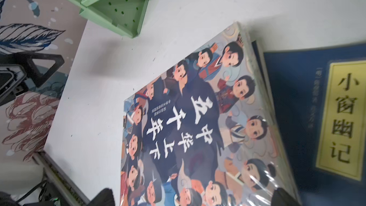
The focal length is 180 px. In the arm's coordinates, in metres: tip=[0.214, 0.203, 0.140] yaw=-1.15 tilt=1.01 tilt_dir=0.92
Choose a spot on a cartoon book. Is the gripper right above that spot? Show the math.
Cartoon book: at (195, 127)
Where the gripper would land: (248, 185)
Gap right in the picture ≈ -0.057 m
Gap up in the picture ≈ 0.053 m
Picture right, in the arm's axes = (cos(yaw), sin(yaw)) = (cos(-1.15), sin(-1.15)) = (0.408, -0.913)
Picture up, in the arm's axes = (-sin(yaw), cos(yaw)) = (0.913, 0.408)
Move = gap right · picture right + gap up · picture up = -0.057 · (0.408, -0.913) + 0.053 · (0.913, 0.408) = (0.025, 0.074) m
New position = tip + move = (0.214, 0.203) + (0.025, 0.074) = (0.239, 0.277) m
Length of the move = √(0.025² + 0.074²) = 0.078 m
Lined up (within 0.02 m)? 0.078 ≥ 0.02, so no
